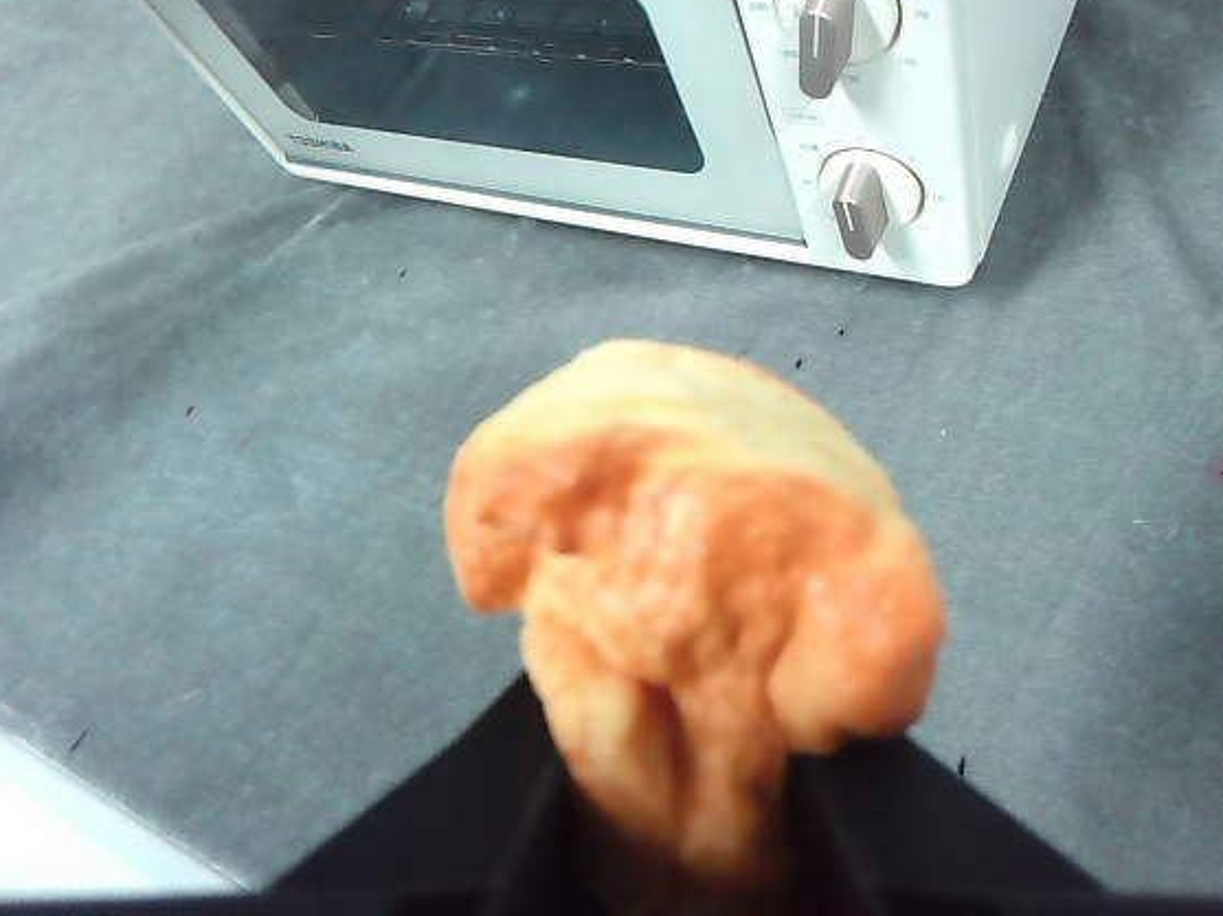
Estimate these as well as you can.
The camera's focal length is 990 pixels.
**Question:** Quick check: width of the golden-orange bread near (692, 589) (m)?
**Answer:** about 0.041 meters

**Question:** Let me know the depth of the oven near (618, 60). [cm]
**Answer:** about 34.5 centimeters

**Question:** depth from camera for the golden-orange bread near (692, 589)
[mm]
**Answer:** about 77 millimeters

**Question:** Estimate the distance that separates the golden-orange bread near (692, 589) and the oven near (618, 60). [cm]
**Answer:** about 29.8 centimeters

